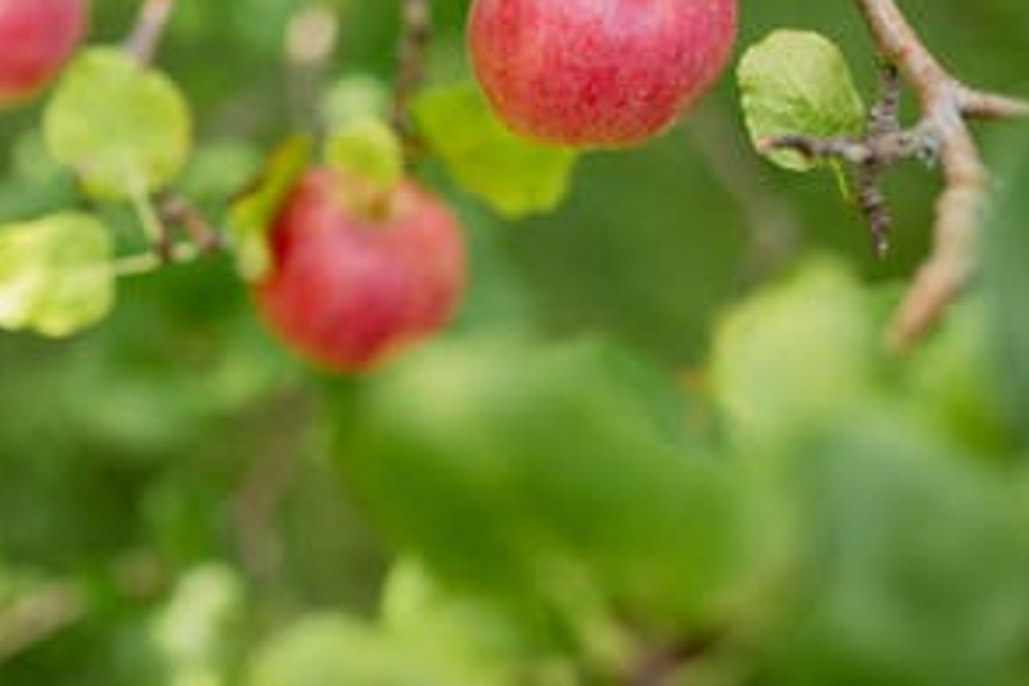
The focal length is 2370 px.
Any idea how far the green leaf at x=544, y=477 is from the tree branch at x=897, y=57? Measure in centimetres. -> Around 18.9 cm.
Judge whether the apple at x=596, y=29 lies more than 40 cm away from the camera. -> Yes.
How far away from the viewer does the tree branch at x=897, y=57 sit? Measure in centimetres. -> Around 55.8 cm.
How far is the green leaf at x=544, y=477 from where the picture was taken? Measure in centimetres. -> Around 42.1 cm.
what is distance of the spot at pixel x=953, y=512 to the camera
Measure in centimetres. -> Around 39.8 cm.
